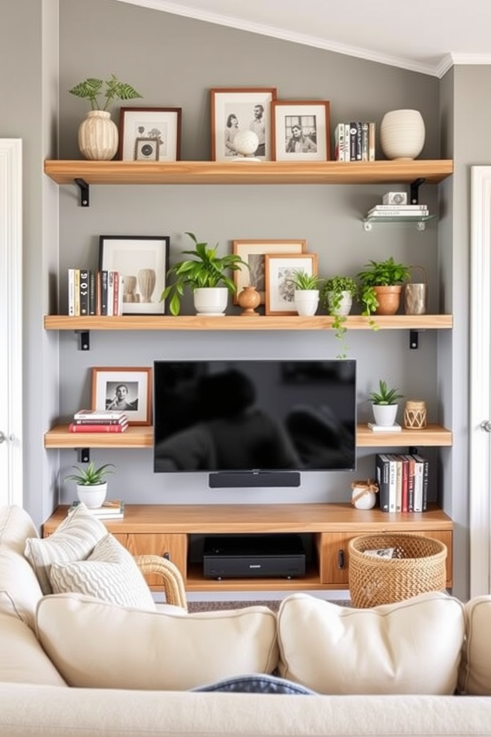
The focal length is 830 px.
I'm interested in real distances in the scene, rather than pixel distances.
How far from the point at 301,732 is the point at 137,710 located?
226 mm

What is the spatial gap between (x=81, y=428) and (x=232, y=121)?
1.66 metres

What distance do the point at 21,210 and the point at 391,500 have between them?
2.21m

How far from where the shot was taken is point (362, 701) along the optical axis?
45.4 inches

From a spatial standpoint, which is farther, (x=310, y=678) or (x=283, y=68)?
(x=283, y=68)

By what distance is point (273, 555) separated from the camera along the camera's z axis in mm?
3896

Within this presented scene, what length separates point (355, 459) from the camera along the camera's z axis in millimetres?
4051

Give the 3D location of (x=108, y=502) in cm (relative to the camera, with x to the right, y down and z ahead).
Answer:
(-66, 65, 400)

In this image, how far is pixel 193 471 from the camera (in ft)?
13.0

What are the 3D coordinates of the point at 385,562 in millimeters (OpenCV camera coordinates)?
(580, 803, 3441)

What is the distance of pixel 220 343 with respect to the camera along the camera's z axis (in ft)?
13.7

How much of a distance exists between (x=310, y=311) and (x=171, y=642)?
2659 mm

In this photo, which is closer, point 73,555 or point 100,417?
point 73,555

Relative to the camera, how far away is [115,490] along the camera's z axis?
4.20 metres

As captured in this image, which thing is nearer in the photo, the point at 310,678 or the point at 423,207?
the point at 310,678

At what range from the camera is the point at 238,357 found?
4184mm

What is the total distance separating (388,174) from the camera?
3889 mm

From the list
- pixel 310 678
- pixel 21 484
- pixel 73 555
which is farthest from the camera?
pixel 21 484

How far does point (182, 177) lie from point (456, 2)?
1394 mm

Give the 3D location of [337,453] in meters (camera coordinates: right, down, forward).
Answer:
(0.44, 0.41, 4.00)

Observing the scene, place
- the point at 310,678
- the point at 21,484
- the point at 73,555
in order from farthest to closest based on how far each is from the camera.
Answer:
the point at 21,484 > the point at 73,555 > the point at 310,678

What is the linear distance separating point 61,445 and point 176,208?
4.22ft

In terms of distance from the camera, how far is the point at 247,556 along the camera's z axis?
3883mm
